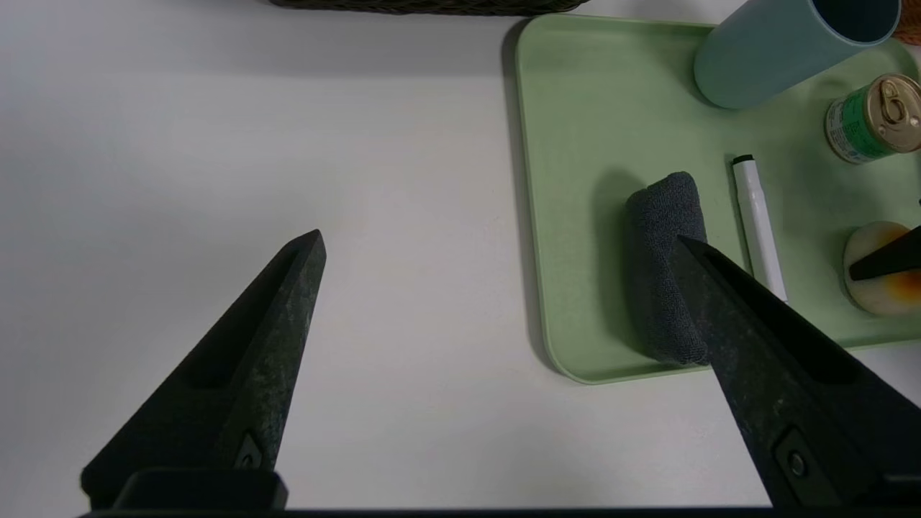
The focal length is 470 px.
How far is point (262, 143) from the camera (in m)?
0.29
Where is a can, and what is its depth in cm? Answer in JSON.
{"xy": [860, 126], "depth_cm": 36.7}
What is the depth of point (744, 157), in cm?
35.8
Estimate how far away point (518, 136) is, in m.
0.34
